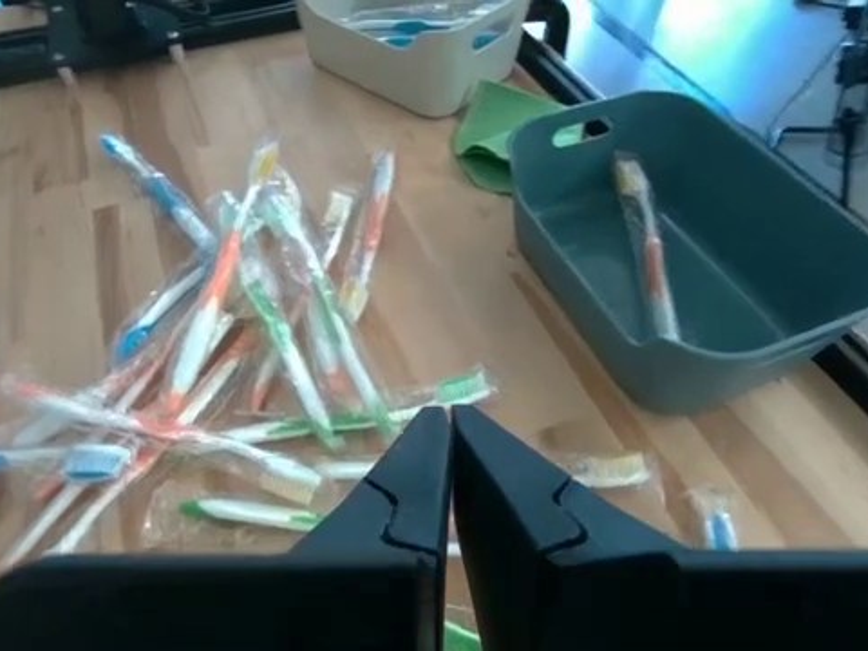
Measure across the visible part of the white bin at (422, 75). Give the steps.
Actual span ≈ 19.2 cm
Edges: (311, 58), (514, 58)
Span in pixels = 514 − 311 = 203 px
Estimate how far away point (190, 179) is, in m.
0.469
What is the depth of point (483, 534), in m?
0.078
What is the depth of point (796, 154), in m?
1.776
